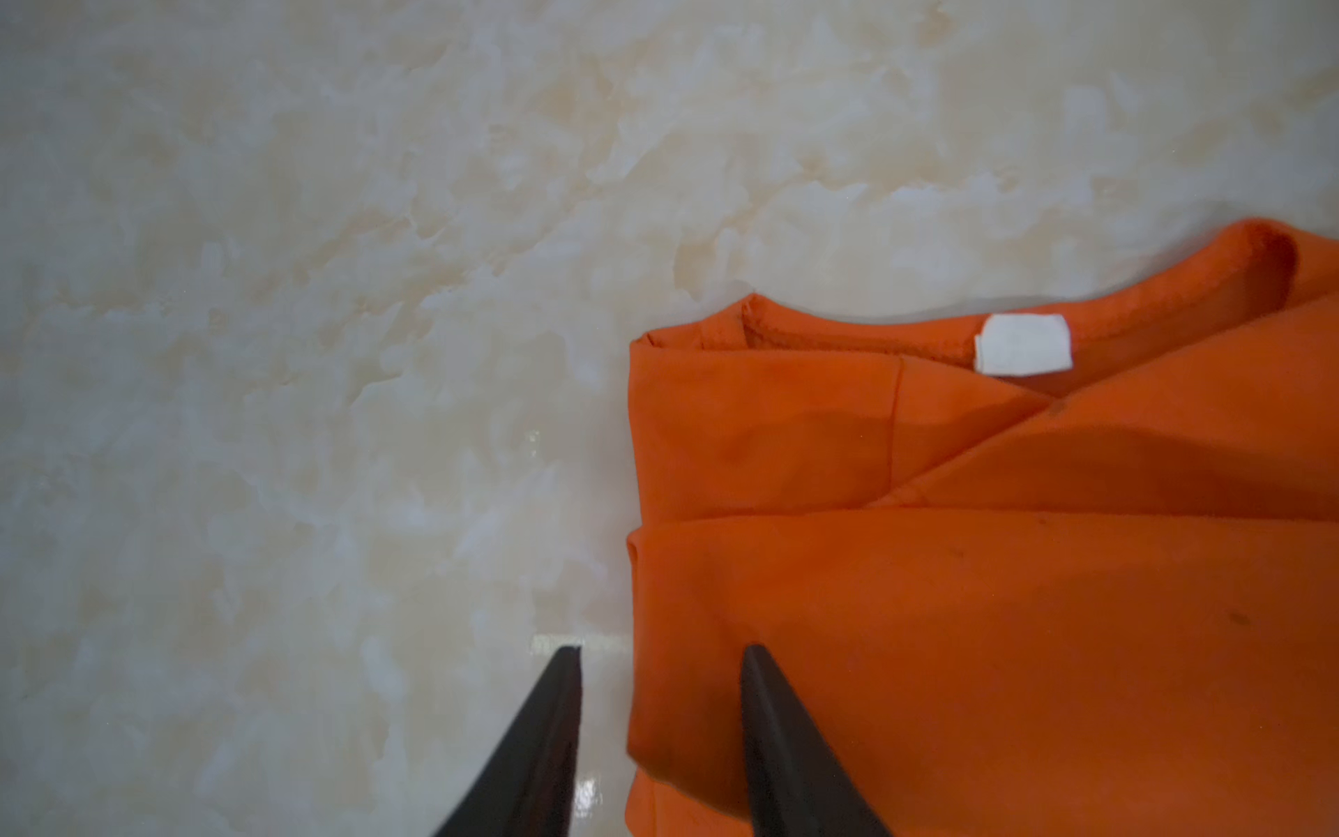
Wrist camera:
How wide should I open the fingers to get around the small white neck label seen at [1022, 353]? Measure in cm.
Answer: about 1.8 cm
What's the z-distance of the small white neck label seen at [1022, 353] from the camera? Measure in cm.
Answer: about 14.3 cm
